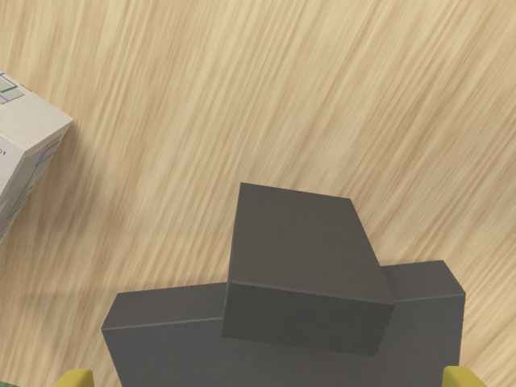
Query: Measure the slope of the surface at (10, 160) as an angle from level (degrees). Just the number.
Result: 0
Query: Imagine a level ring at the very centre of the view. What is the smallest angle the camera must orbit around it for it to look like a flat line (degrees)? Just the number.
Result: 65
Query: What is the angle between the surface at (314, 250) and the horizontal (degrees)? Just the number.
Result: 90
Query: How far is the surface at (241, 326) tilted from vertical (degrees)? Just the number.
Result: 90
